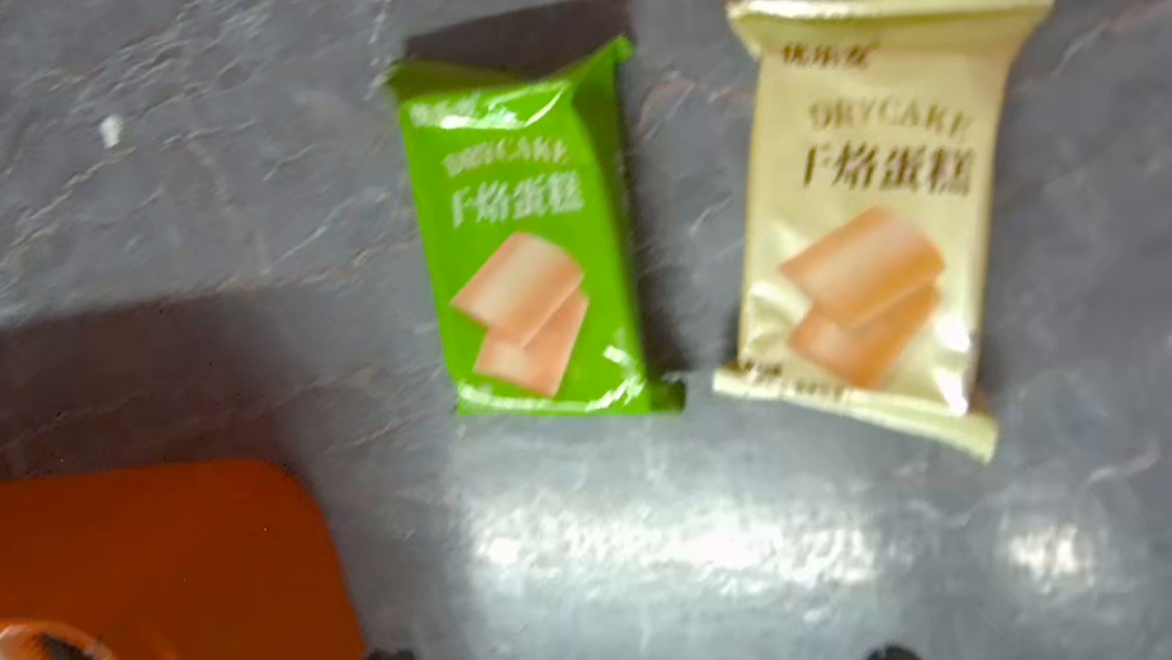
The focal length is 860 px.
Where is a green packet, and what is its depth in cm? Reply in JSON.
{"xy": [509, 149], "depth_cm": 17.1}
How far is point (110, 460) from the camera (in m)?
0.243
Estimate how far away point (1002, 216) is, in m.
0.163
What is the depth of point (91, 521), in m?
0.216
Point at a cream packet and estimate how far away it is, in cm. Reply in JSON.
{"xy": [882, 69], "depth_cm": 14.8}
